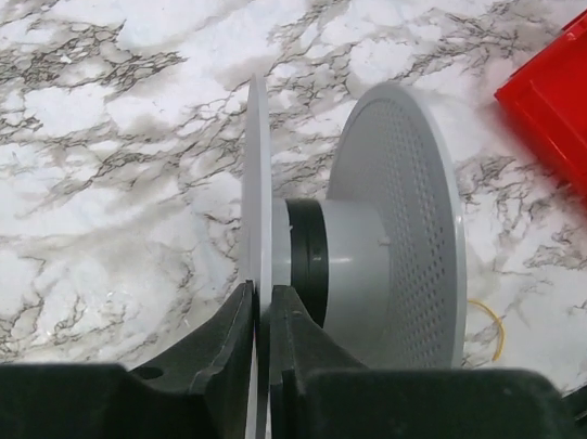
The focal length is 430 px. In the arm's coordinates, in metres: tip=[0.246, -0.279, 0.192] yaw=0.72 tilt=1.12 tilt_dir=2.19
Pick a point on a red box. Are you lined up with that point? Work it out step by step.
Red box: at (572, 104)
Going straight down, the gripper lands at: (266, 296)
Gap right in the image ≈ 0.334 m
Gap up in the image ≈ 0.214 m
Image right, in the arm's axes = (cos(yaw), sin(yaw)) = (cos(0.72), sin(0.72)) = (0.752, 0.659)
Image up, in the arm's axes = (-sin(yaw), cos(yaw)) = (-0.659, 0.752)
Move = gap right · image right + gap up · image up = 0.334 · (0.752, 0.659) + 0.214 · (-0.659, 0.752) = (0.110, 0.381) m
New position = tip + move = (0.246, -0.279) + (0.110, 0.381) = (0.356, 0.102) m
Length of the move = √(0.110² + 0.381²) = 0.397 m
Lined up (within 0.02 m)? 0.397 ≥ 0.02, so no
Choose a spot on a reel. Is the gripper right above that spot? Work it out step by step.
Reel: at (370, 256)
Going straight down, the gripper lands at: (266, 296)
Gap right in the image ≈ 0.052 m
Gap up in the image ≈ 0.022 m
Image right, in the arm's axes = (cos(yaw), sin(yaw)) = (cos(0.72), sin(0.72)) = (0.752, 0.659)
Image up, in the arm's axes = (-sin(yaw), cos(yaw)) = (-0.659, 0.752)
Move = gap right · image right + gap up · image up = 0.052 · (0.752, 0.659) + 0.022 · (-0.659, 0.752) = (0.025, 0.051) m
New position = tip + move = (0.246, -0.279) + (0.025, 0.051) = (0.271, -0.228) m
Length of the move = √(0.025² + 0.051²) = 0.057 m
Lined up (within 0.02 m)? 0.057 ≥ 0.02, so no
